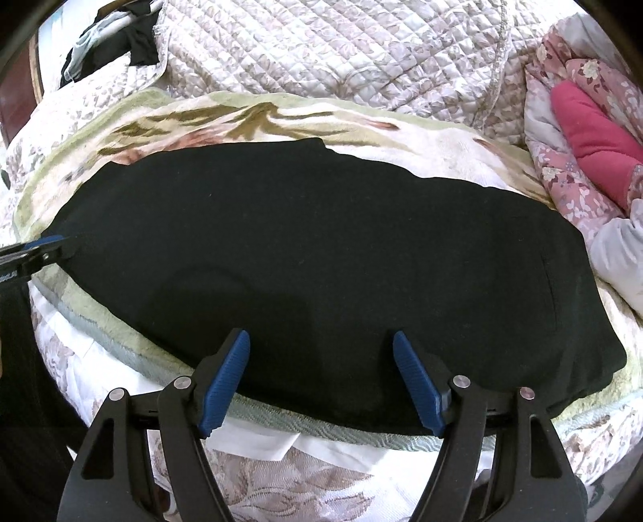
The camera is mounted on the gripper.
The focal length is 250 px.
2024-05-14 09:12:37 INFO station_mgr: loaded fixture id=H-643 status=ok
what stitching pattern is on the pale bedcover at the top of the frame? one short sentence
It has a diamond quilted stitching pattern.
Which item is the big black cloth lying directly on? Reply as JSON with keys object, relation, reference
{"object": "black cloth", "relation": "on", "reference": "cream and green blanket"}
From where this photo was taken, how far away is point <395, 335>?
10.8cm, roughly.
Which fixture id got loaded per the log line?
H-643
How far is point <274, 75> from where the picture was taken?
It's roughly 38.6cm from the lens.
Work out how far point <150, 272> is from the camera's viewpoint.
Point <150, 272> sits about 13.3cm away.
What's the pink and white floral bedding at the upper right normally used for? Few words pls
keeping warm in bed
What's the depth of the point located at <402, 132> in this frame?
It's 30.3cm away.
